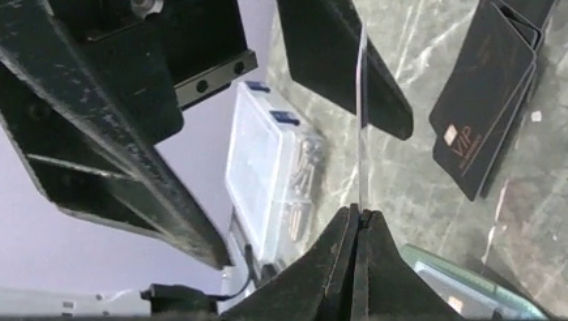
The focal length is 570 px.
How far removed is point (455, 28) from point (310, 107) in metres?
0.257

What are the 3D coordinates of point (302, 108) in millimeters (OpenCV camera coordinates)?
(21, -55, 607)

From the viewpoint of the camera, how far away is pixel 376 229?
123mm

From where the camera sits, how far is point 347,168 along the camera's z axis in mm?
485

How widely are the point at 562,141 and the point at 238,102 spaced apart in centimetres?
47.5

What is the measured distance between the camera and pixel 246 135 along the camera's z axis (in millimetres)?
650

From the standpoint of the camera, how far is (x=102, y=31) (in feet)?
0.719

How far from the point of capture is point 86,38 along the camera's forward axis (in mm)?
216

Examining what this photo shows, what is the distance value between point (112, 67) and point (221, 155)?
614 mm

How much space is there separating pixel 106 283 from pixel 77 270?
0.043 m

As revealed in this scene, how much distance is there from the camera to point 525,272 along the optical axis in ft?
0.878

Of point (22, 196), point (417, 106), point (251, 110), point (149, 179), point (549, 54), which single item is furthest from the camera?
point (22, 196)

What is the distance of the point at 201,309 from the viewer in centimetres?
55.0

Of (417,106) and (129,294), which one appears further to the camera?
(129,294)

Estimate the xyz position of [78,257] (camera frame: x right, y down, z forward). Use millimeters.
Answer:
(-271, 131, 824)

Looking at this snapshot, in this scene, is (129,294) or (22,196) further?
(22,196)

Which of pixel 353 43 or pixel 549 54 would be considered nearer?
pixel 353 43

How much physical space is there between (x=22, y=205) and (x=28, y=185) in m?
0.027

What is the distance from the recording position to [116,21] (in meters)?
0.221

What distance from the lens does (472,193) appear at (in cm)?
30.2

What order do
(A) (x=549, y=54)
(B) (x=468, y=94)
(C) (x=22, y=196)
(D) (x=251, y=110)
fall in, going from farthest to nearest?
(C) (x=22, y=196), (D) (x=251, y=110), (B) (x=468, y=94), (A) (x=549, y=54)

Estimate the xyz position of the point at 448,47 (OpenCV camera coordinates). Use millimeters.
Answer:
(104, -72, 346)

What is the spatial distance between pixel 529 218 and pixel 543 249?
0.058 feet
